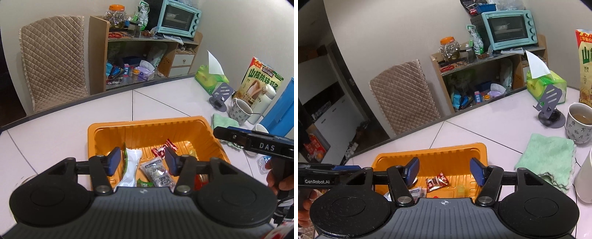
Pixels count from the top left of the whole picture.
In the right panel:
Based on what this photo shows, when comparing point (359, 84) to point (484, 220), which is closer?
point (484, 220)

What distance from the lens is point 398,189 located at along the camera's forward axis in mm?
65

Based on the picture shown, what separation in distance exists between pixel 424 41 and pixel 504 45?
2.140 ft

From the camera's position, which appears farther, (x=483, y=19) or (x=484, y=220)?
(x=483, y=19)

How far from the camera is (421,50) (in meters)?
1.04

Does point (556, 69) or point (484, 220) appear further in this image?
point (556, 69)

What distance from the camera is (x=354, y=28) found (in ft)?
2.61

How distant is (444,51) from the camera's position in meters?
0.90

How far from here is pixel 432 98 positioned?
102.9cm

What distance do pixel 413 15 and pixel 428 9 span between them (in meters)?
0.14

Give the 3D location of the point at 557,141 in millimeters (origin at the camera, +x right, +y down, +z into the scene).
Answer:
(240, 31, 219)

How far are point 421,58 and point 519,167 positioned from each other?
44.81 inches

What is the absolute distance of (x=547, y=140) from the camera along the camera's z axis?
237mm

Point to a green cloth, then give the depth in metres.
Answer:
(550, 158), 0.203 metres

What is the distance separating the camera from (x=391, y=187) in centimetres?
6.7

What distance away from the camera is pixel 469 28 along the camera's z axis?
87.2cm

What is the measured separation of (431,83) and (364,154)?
36.34 inches

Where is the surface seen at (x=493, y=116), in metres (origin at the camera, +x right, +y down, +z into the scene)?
(0.148, -0.032, 0.407)
